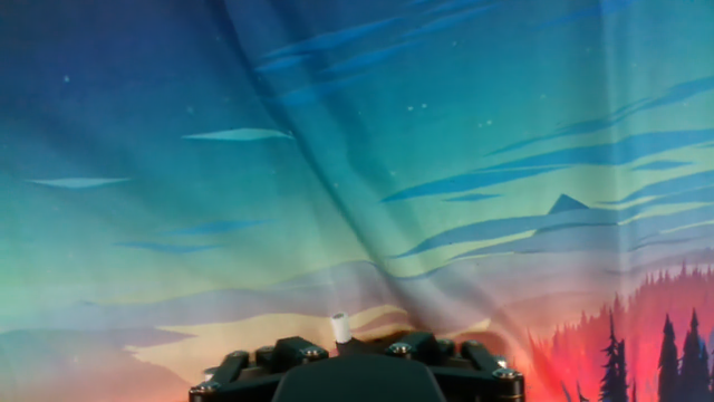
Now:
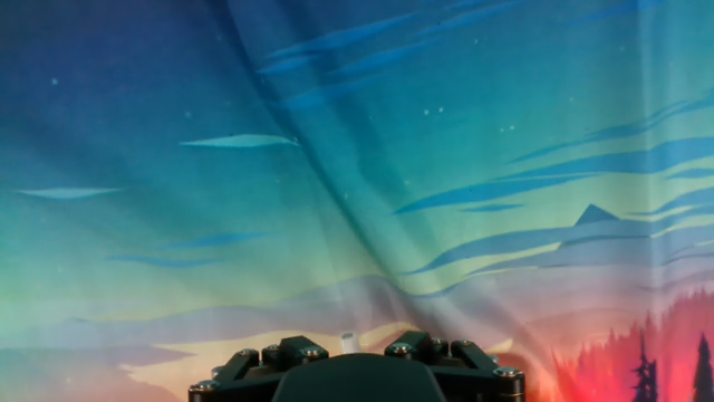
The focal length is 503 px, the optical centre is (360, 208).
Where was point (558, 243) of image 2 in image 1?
[533, 231]
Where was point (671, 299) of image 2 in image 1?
[637, 283]
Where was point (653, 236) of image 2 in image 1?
[620, 223]
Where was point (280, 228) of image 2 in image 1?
[275, 216]
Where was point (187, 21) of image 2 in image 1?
[190, 23]
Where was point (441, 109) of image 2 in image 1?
[424, 106]
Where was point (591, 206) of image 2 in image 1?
[563, 195]
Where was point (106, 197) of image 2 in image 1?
[112, 186]
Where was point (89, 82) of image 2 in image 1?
[98, 79]
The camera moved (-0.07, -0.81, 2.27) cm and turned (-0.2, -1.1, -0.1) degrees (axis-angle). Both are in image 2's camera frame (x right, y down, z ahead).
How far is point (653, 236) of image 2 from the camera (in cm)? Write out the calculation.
Match in image 1: (620, 223)
Lens distortion: small
Without the rotation = (620, 223) rotated by (0.2, 1.1, 0.1) degrees = (632, 222)
Disparity in x = 632 - 653 = -21 px
Pixels from centre = 632 - 360 = 272 px
Depth = (focal length · move right - pixels from centre · move ahead) / disparity = (503 · (-0.07) - 272 · 2.27) / (-21) = (-35.21 - 617.44) / (-21) = -652.65 / (-21) = 31.1 cm
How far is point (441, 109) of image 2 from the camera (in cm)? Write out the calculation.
Match in image 1: (424, 106)
Lens distortion: small
Without the rotation = (424, 106) rotated by (0.2, 1.1, 0.1) degrees = (434, 104)
Disparity in x = 434 - 441 = -7 px, too small to triangulate
Depth ≈ 27.9 cm
